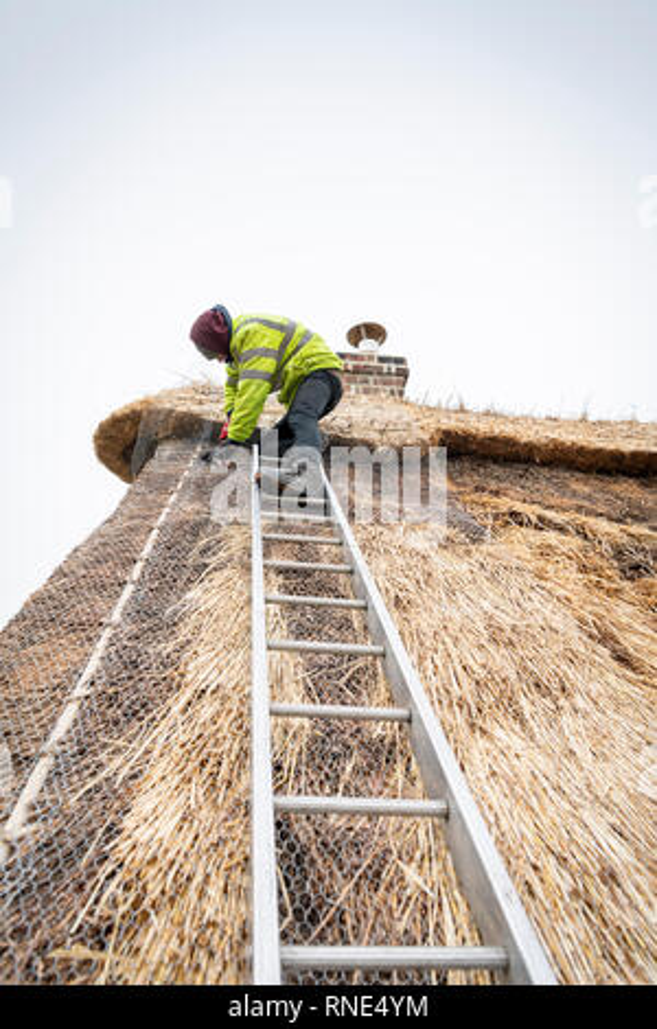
Operator: depth from camera for the spot at 106,795
Use m. Roughly is fine. Use a full sentence.
Robot: The z-distance from the camera to the spot at 106,795 is 1.6 m.
Operator: Pick the farther one: the dark trousers or the spot at 134,841. Use a full sentence.
Robot: In this photo, of the dark trousers and the spot at 134,841, the more distant one is the dark trousers.
Operator: what is distance of the workman to the camera
Use m. Roughly is fine. Use a full sentence.
Robot: The workman lies at roughly 3.3 m from the camera.
Operator: Depth to the spot at 331,859, please. Use m. Roughly is fine. Use a full sentence.
Robot: From the lens, the spot at 331,859 is about 1.5 m away.
